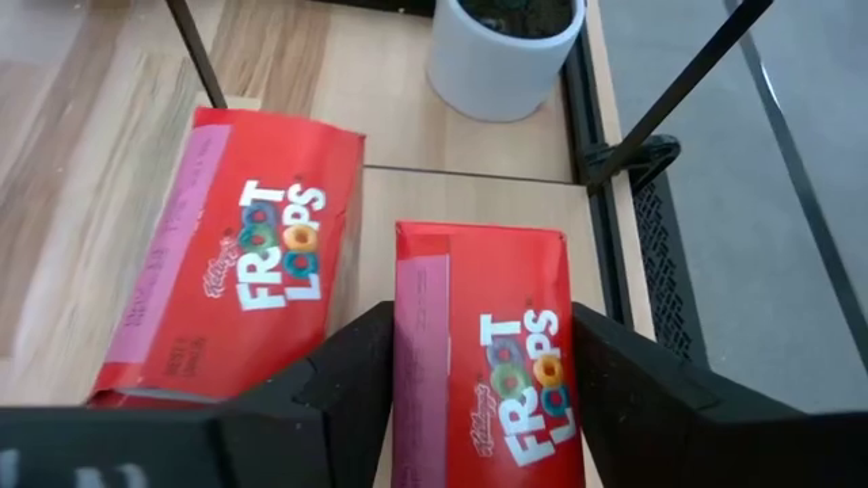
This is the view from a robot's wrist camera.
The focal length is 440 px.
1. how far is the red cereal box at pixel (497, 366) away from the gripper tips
Estimated at 2.2cm.
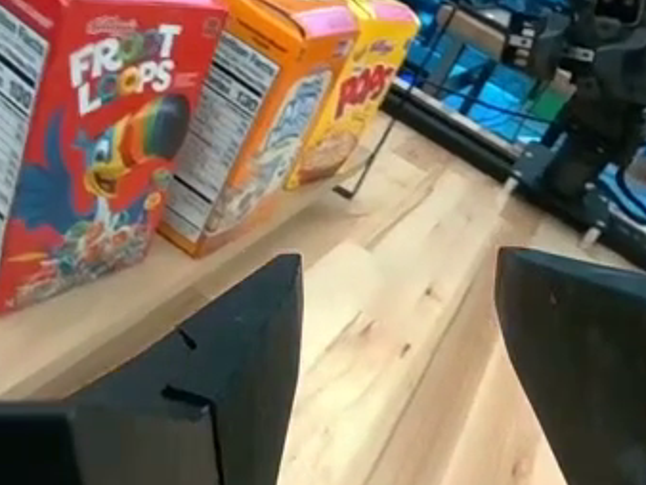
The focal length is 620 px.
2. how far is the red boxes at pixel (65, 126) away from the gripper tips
Estimated at 12.5cm.
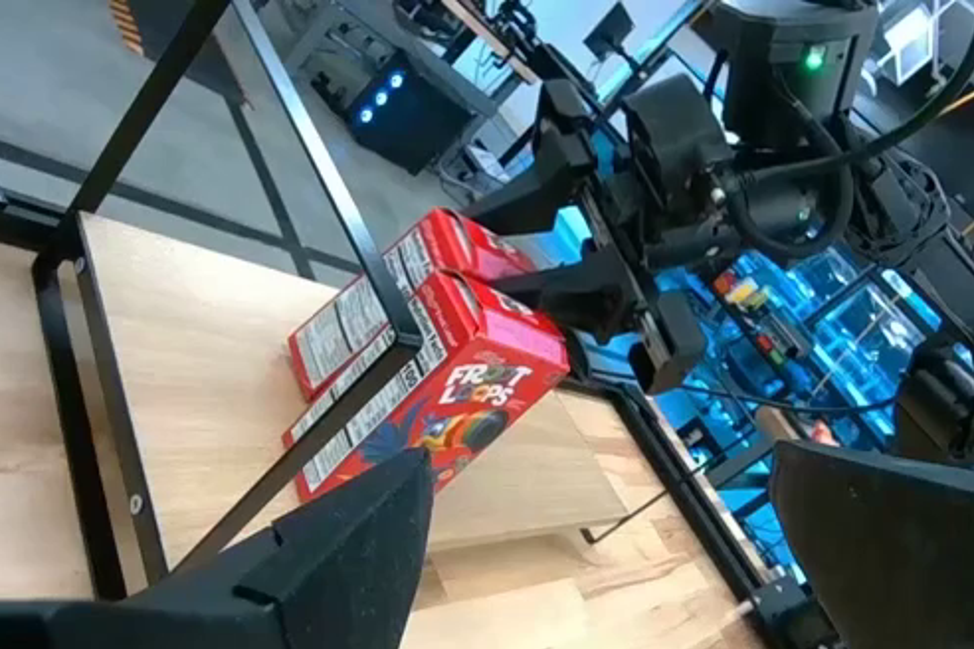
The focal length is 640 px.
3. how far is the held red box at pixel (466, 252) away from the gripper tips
Estimated at 19.8cm.
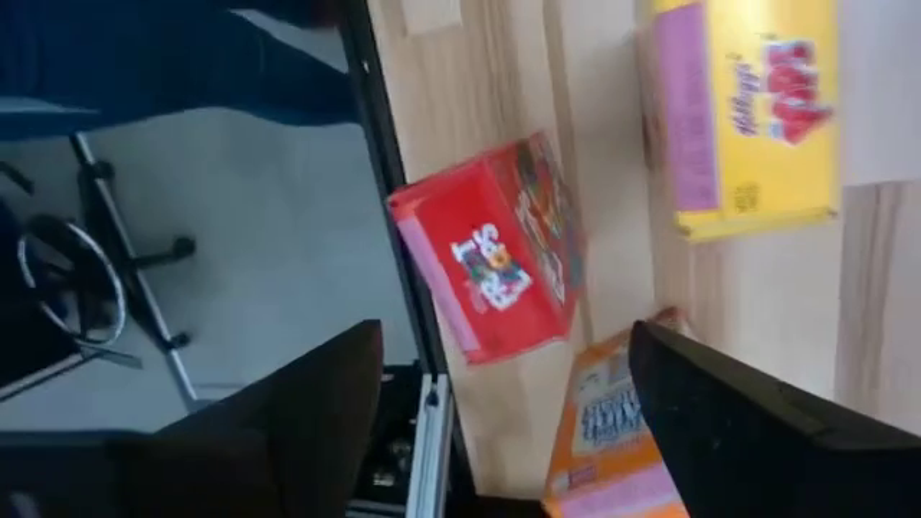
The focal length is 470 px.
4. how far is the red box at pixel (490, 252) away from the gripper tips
Estimated at 4.7cm.
